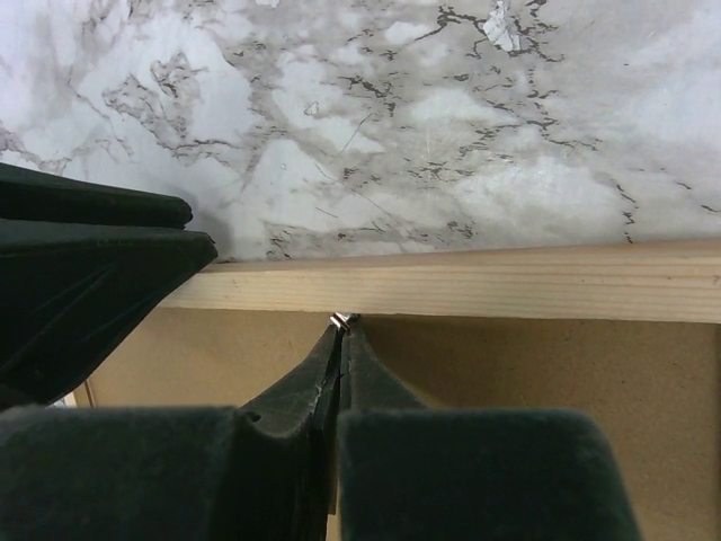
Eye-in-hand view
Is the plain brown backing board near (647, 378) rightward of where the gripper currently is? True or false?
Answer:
true
